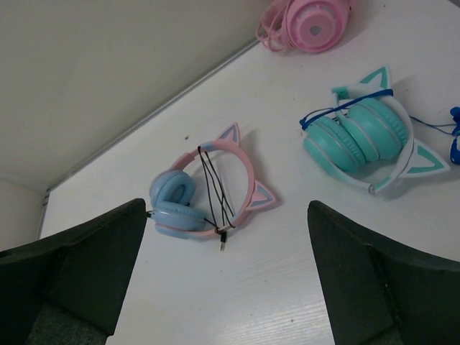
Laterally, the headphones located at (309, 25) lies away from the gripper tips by 12.8 cm to the right.
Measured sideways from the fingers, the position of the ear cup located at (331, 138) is 12.6 cm to the right.
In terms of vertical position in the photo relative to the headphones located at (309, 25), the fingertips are further down.
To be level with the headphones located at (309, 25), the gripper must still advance 41.9 cm.
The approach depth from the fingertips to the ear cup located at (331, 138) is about 18.2 cm.
